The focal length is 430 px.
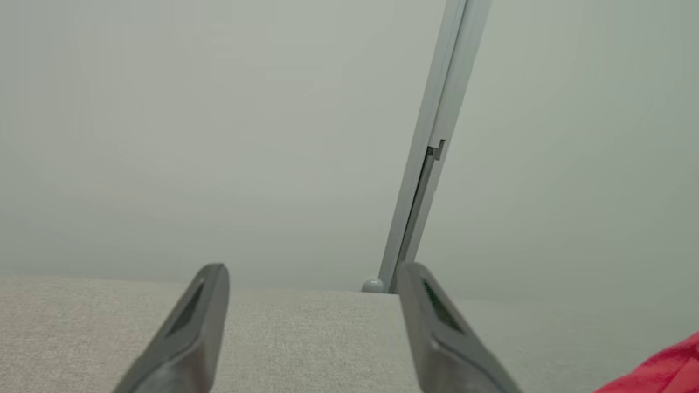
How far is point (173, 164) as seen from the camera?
0.626 metres

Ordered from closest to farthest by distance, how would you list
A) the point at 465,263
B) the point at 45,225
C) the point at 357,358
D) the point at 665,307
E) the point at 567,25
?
the point at 357,358 < the point at 45,225 < the point at 567,25 < the point at 465,263 < the point at 665,307

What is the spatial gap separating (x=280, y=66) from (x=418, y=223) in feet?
1.144

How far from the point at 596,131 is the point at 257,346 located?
0.707 m

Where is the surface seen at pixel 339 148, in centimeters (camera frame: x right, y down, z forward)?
(-1.6, -7.3, 68.1)

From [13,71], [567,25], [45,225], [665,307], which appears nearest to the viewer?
[13,71]

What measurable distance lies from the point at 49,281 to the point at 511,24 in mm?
700

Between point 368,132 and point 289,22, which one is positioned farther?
point 368,132

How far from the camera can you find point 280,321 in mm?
372

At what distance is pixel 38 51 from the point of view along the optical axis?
543 mm

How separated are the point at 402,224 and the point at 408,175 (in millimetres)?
86

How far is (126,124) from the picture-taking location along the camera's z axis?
594 millimetres

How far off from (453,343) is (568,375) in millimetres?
356

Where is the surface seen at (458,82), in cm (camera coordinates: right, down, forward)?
(16.8, -17.5, 70.0)

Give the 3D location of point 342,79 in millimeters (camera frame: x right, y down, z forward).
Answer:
(-11, -170, 650)

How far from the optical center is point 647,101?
0.775 meters

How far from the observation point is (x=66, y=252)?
624 mm

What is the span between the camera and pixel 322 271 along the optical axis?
74.0 centimetres

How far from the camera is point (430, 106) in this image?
0.700m

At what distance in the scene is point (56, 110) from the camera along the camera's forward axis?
56.8 cm

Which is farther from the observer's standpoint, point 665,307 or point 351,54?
point 665,307

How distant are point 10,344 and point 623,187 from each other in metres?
0.938

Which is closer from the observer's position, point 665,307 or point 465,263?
point 465,263
